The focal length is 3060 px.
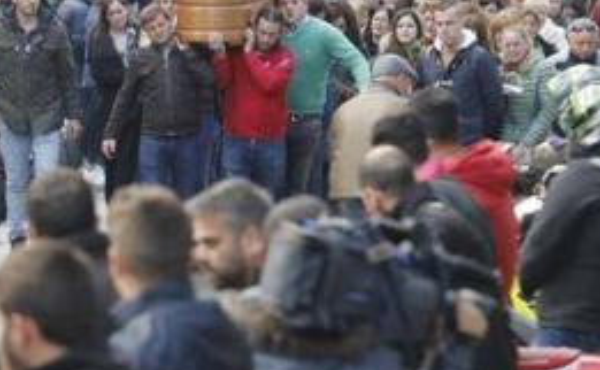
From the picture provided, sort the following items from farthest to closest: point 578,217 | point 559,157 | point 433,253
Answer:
point 559,157 → point 578,217 → point 433,253

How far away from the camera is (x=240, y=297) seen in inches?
292

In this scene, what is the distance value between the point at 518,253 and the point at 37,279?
477cm

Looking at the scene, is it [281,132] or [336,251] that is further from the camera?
[281,132]

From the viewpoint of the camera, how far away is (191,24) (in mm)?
17495

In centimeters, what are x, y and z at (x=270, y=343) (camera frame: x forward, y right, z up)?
(728, -7, -38)

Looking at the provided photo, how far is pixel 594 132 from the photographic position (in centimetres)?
1045

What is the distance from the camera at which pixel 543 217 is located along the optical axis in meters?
10.3

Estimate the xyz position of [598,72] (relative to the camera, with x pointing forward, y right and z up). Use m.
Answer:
(16.71, 1.62, 0.61)

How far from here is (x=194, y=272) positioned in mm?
7878

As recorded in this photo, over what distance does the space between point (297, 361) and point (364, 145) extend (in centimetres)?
645

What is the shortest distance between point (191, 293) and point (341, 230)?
0.55m

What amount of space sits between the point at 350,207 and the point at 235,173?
631 cm

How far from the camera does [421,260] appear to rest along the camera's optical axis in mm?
8156

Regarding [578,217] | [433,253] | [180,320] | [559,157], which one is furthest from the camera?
[559,157]

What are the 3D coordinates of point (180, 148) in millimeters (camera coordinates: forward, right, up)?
(16767, -655, 202)

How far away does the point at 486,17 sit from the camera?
18799mm

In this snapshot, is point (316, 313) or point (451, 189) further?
point (451, 189)

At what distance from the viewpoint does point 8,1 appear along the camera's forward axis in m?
18.0

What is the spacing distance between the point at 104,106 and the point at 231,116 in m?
2.81

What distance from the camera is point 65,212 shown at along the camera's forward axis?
8.12 metres

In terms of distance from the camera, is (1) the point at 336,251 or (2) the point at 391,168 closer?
(1) the point at 336,251

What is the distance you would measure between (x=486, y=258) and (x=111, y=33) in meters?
10.3
